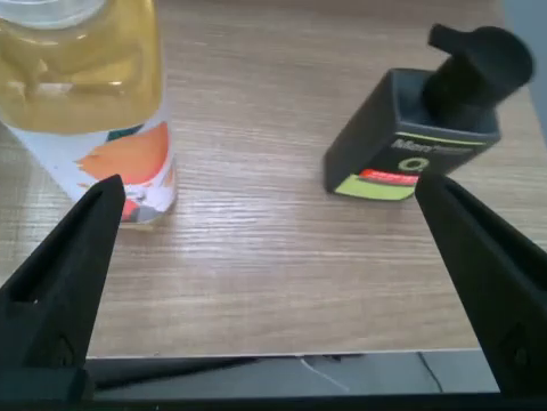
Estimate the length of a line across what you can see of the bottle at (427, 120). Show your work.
True size ~ 13.1 cm
Endpoints: (354, 195), (513, 35)
Size in pixels = sqrt((513 - 354)**2 + (195 - 35)**2) = 226 px
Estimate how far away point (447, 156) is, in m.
0.209
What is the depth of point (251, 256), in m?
0.263
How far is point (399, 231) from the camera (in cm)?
28.8
